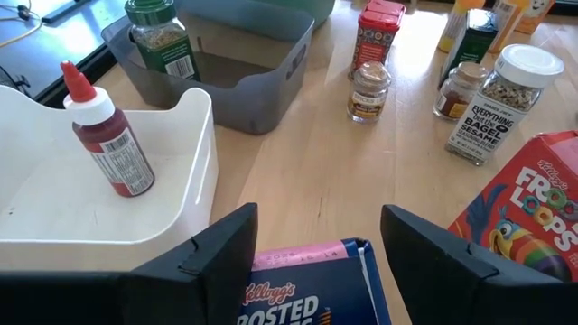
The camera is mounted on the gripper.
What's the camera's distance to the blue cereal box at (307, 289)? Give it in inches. It's roughly 3.8 in from the lens.
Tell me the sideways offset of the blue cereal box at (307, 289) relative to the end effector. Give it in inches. Something like 0.2 in left.
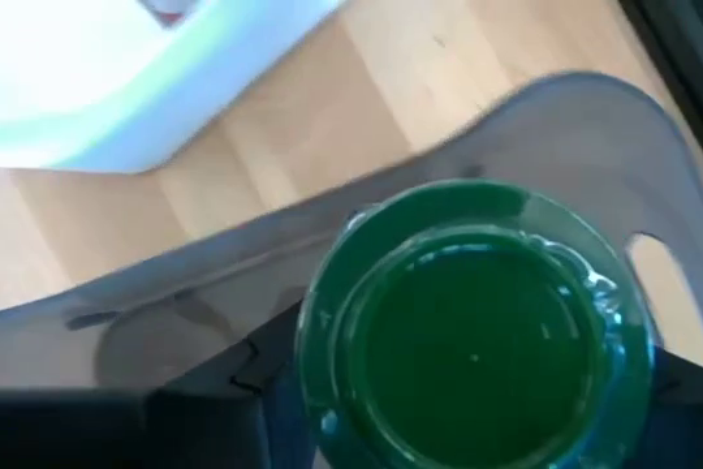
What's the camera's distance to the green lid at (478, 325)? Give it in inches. It's roughly 2.3 in from the lens.
